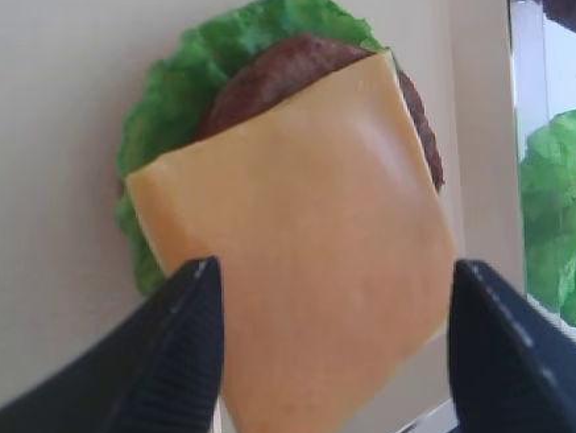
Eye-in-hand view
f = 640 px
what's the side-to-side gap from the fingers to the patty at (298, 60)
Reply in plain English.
Roughly 10 millimeters left for the patty at (298, 60).
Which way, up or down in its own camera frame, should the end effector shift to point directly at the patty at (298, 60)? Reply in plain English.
Up, toward the patty at (298, 60).
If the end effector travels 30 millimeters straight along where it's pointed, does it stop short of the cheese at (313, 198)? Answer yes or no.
Yes.
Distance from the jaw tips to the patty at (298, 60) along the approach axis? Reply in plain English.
62 millimeters or so.
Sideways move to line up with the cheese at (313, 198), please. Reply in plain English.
Maybe 6 millimeters left.
